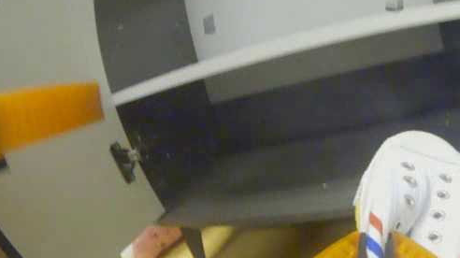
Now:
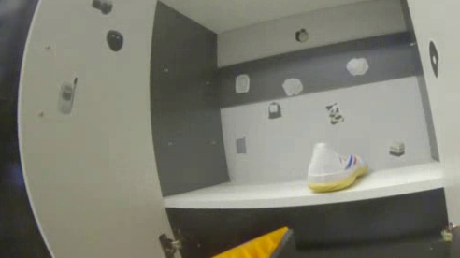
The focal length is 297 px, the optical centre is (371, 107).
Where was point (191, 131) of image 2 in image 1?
[147, 16]
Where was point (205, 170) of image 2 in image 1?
[166, 58]
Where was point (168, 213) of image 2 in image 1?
[120, 113]
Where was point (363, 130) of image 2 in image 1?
out of view
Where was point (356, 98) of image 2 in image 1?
out of view
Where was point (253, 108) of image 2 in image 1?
out of view
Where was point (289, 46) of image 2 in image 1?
out of view
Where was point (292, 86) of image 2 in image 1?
out of view
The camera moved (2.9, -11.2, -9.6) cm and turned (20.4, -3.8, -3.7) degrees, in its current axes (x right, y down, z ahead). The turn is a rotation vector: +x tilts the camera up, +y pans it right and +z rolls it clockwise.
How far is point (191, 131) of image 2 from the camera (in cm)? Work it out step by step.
In image 1: (147, 16)
Lens distortion: too large to triangulate
Estimated depth ≈ 56.2 cm
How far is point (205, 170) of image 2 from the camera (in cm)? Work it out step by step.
In image 1: (166, 58)
Lens distortion: too large to triangulate
Estimated depth ≈ 58.6 cm
